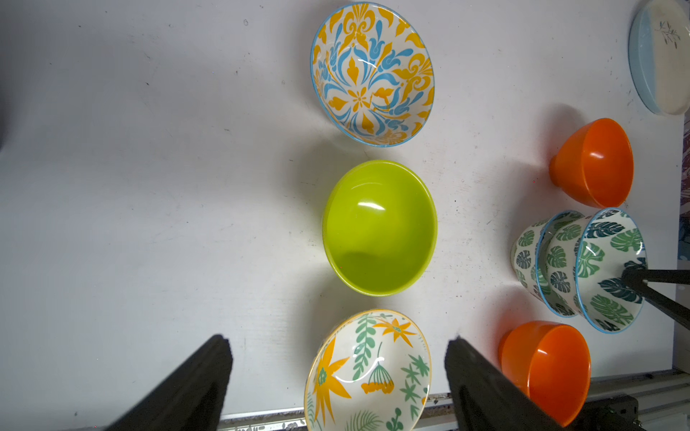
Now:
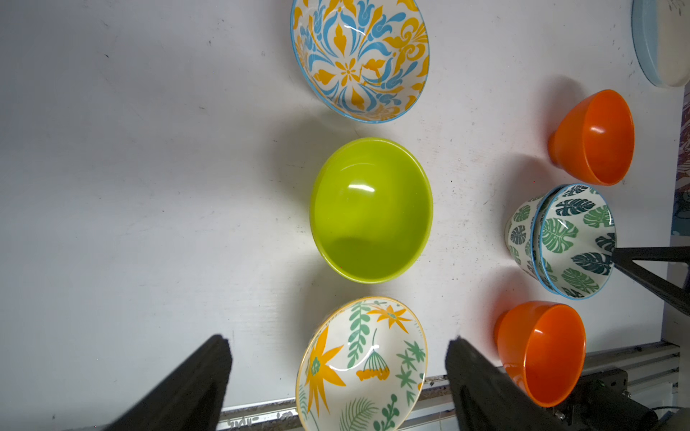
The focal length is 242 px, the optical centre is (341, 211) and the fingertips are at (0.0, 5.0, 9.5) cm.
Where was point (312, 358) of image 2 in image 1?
[319, 368]
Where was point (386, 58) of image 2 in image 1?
[395, 87]
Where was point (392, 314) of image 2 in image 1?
[397, 327]
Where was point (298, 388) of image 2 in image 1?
[306, 396]
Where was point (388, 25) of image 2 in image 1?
[397, 59]
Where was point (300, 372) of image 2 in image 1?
[309, 381]
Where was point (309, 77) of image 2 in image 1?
[324, 103]
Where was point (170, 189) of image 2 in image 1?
[194, 202]
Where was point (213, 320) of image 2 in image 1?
[227, 327]
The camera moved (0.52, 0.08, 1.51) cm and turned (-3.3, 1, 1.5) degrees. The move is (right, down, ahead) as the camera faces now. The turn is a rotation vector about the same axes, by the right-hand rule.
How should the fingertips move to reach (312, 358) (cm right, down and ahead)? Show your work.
Same point in image 1: (319, 368)
Lens distortion: small
With the camera's turn undone = (319, 368) rotated by (3.3, -1, -1.5) degrees = (319, 350)
Disparity in y = 350 - 358 = -8 px, too small to triangulate
Depth by eye ≈ 22.5 cm
Right of the camera ≈ -2.7 cm
Down from the camera ≈ 12.9 cm
From the fingertips = (right, down, depth) - fingertips = (-2.7, 12.9, 22.5) - (0.0, 5.0, 9.5) = (-2.7, 7.9, 13.0) cm
Would the fingertips close on that exact spot? no
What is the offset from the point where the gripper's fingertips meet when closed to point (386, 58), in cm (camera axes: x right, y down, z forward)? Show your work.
Same point in image 1: (395, 87)
Lens distortion: small
With the camera's turn undone = (395, 87) rotated by (3.3, -1, -1.5) degrees = (389, 68)
Disparity in y = 68 - 58 = 10 px
Pixels from centre = 68 - 211 = -143 px
Depth = (focal length × move down - pixels from centre × move ahead) / disparity = (242 × 0.08 - (-143) × 1.51) / 10 = (19.36 - (-215.93)) / 10 = 235.29 / 10 = 23.5 cm
Right of the camera ≈ 4.4 cm
Down from the camera ≈ -13.9 cm
From the fingertips = (right, down, depth) - fingertips = (4.4, -13.9, 23.5) - (0.0, 5.0, 9.5) = (4.4, -18.9, 14.0) cm
Would the fingertips close on that exact spot? no
